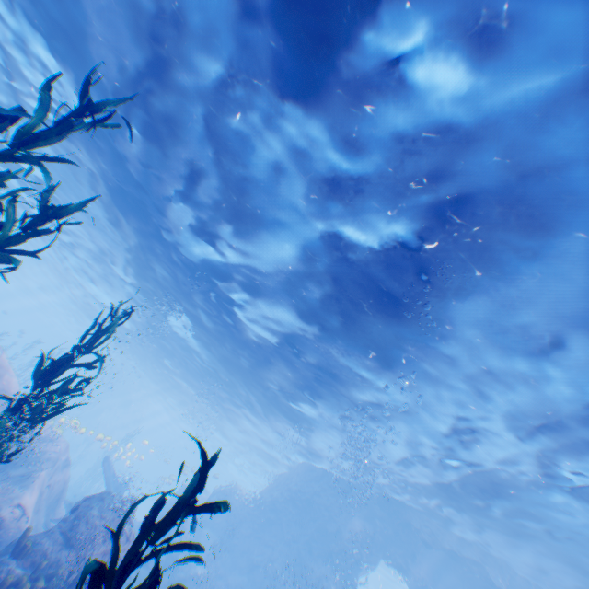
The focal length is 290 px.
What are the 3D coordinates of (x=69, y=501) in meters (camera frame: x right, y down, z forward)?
(-13.75, 12.63, 18.00)

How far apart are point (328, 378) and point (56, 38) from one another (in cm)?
1638

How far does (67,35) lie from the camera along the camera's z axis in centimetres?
934

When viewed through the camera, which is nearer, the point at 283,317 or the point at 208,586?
the point at 283,317

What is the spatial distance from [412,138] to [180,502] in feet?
23.3

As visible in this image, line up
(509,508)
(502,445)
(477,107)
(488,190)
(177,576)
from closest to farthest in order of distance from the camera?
(477,107)
(488,190)
(502,445)
(509,508)
(177,576)

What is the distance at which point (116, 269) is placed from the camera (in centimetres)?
2052

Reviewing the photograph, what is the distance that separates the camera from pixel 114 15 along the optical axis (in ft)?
26.2

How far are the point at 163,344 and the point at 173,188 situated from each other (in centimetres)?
1870

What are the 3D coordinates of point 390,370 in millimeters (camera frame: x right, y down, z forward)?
(3710, 2929, 11359)

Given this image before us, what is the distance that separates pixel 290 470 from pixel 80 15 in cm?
2919

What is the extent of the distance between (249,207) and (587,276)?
878cm

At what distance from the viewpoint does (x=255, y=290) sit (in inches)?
506

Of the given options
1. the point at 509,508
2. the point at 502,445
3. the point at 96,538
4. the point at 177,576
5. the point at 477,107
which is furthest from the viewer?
the point at 177,576

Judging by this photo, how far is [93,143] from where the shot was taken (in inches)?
486

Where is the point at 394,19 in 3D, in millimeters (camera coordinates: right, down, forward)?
(1738, -4781, 5125)

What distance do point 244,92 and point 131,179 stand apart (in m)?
7.70

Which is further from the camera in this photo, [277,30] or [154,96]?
[154,96]

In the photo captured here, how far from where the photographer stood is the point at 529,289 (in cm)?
676

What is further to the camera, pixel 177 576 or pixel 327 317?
pixel 177 576

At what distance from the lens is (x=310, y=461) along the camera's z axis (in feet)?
81.9

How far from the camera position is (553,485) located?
1055cm

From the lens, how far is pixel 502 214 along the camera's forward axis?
20.1 ft
